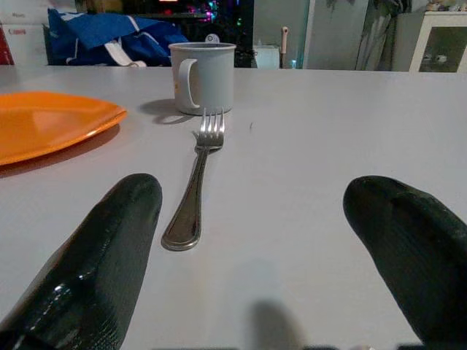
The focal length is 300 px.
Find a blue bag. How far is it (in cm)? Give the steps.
Pixel: (103, 39)
Endpoints: (50, 36), (184, 42)
Size in the image = √((184 - 50)² + (42 - 36)²) = 134 px
Physical size ≈ 36.8 cm
Distance = focal length · physical size / size in the image = 300 · 36.8 / 134 = 82.4 cm
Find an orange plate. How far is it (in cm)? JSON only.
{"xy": [62, 117], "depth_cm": 34.7}
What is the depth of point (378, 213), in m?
0.09
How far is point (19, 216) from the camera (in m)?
0.18
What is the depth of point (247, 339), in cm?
11.8
